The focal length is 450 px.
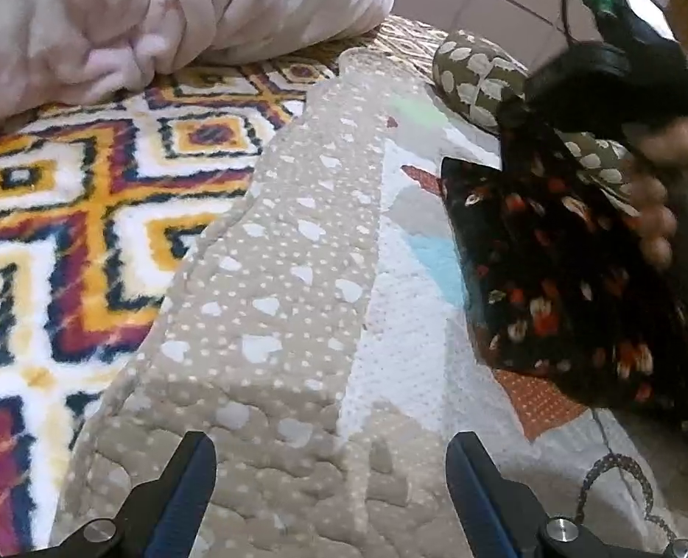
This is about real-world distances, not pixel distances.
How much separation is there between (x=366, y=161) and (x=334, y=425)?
0.248 metres

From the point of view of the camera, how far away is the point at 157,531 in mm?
70

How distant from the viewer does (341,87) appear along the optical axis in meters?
0.502

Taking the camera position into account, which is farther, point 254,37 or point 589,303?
point 254,37

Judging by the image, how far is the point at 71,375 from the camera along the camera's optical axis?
0.159 m

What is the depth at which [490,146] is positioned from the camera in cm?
56.3

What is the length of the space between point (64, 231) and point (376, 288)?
17.9 cm

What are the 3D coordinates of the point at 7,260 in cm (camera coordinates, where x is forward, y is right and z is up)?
(18.4, -17.0, 1.4)

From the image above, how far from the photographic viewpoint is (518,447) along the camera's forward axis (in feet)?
0.712

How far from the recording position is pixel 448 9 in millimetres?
1816

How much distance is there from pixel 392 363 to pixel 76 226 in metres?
0.186

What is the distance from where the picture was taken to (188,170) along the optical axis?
282 millimetres

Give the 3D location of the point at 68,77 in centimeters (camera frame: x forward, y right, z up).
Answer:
(27.0, -20.2, 15.6)

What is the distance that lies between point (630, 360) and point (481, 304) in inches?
4.24

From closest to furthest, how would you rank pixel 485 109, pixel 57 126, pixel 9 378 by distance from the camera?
pixel 9 378 → pixel 57 126 → pixel 485 109

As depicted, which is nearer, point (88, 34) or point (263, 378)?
point (263, 378)

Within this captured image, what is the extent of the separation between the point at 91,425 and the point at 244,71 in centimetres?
42.9

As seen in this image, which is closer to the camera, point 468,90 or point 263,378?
point 263,378

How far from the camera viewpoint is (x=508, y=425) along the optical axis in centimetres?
22.6

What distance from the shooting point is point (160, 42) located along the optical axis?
315mm

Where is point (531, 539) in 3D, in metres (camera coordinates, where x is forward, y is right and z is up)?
(0.069, 0.036, -0.048)

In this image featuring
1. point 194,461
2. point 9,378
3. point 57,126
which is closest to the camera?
point 194,461

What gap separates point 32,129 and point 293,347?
0.253m
